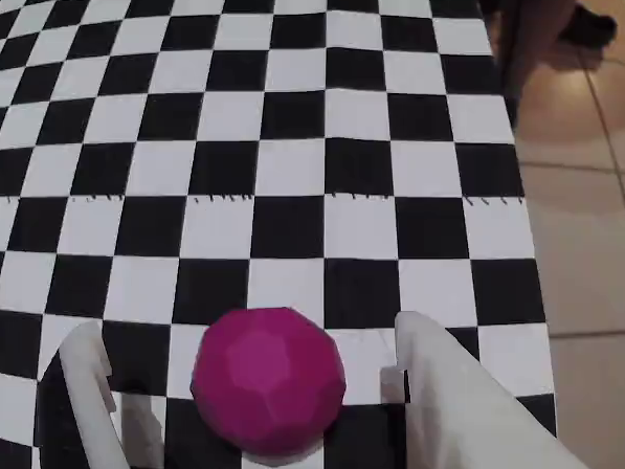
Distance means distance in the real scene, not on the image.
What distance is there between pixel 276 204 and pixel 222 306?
3.4 cm

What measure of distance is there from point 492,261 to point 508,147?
41mm

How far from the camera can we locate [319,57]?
0.19 meters

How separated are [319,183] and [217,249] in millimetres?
35

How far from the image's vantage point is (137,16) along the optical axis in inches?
7.98

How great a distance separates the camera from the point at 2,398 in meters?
0.14

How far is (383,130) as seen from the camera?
0.575 ft

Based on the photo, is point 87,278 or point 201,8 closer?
point 87,278

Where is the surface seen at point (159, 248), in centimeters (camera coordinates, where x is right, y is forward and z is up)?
(-4.3, 15.7, -0.4)

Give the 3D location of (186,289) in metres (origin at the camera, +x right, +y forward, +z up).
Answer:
(-0.034, 0.152, -0.015)

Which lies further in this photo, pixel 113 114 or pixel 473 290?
pixel 113 114

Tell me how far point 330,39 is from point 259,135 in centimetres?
4.9

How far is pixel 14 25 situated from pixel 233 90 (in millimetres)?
122

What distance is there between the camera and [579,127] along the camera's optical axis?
1148 millimetres

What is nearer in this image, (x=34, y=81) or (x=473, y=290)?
(x=473, y=290)

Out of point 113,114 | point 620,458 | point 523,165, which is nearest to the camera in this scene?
point 113,114

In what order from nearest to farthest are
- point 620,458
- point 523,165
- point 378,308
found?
point 378,308
point 620,458
point 523,165

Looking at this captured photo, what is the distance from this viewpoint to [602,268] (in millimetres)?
996

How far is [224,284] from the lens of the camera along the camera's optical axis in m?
0.15

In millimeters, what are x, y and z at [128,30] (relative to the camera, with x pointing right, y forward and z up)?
(-73, 199, 78)

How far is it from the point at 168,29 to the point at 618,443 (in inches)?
38.62

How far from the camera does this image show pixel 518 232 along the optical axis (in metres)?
0.16

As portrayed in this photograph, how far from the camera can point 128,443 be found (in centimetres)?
13.2
